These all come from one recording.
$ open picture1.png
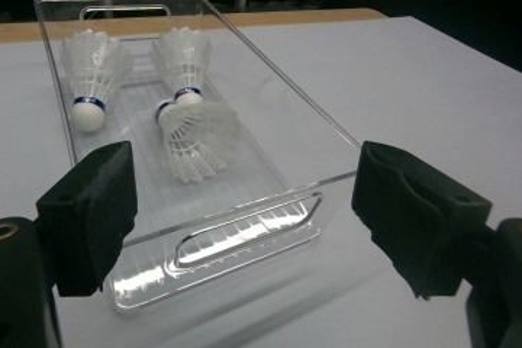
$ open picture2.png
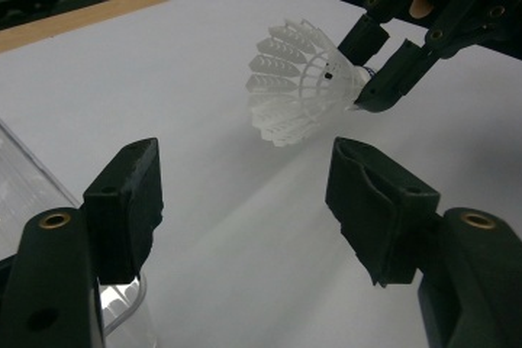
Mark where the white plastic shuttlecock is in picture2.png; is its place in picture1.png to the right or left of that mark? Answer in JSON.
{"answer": "left"}
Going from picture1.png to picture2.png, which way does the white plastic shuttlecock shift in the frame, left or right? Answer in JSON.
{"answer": "right"}
